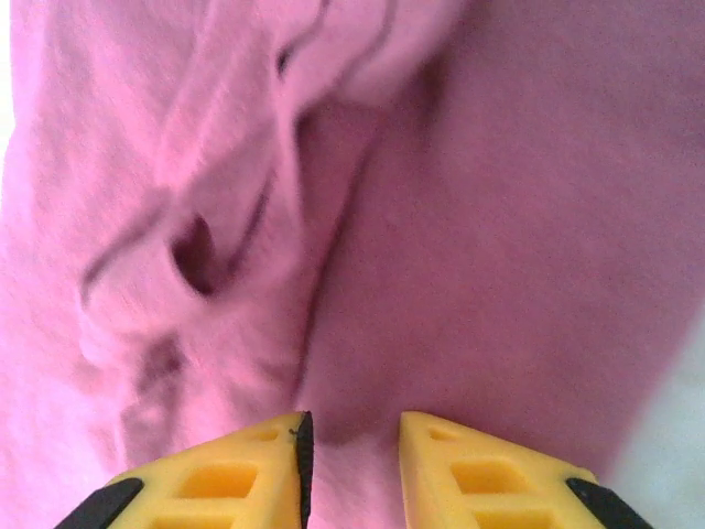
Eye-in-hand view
> the spot at pixel (75, 168) further from lens than the spot at pixel (410, 122)
yep
> is the spot at pixel (17, 390) more distant from the lens than the spot at pixel (239, 270)
yep
> Compute the depth of the spot at pixel (281, 237) in camera coordinates. (Unit: millimetres) Digits only.
104
> depth from camera for the spot at pixel (375, 56)
(Unit: millimetres) Digits only.
94
